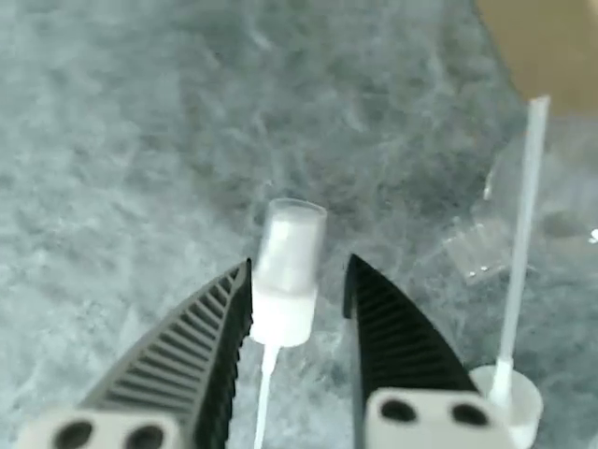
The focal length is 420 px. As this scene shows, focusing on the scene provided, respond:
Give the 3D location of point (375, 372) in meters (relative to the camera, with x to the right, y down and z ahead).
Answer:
(0.016, 0.030, 0.087)

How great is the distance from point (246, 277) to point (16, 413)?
14.1 centimetres

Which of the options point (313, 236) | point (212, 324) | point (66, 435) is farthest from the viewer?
point (313, 236)

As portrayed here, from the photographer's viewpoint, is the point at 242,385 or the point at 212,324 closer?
the point at 212,324

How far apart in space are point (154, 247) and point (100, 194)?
2.7 cm

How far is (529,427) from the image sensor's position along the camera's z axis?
0.147 m

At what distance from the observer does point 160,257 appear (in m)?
0.159

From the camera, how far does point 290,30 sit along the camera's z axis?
13.2 centimetres

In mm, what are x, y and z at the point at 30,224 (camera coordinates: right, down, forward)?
(-101, -1, 159)

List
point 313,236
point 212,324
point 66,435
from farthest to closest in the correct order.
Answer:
point 313,236, point 212,324, point 66,435

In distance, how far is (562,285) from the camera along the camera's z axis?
14.2cm

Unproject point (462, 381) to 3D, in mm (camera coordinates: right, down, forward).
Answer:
(33, 30, 84)

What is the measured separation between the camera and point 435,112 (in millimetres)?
136

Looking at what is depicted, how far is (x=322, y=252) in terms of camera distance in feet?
0.493

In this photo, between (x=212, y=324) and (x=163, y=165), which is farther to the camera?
(x=163, y=165)

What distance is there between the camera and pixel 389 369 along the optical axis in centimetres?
8.8

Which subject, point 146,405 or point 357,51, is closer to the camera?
point 146,405

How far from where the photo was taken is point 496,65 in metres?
0.130

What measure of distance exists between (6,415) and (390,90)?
0.209m

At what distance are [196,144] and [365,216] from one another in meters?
0.064

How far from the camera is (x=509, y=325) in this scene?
5.92 inches

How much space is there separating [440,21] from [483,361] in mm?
118
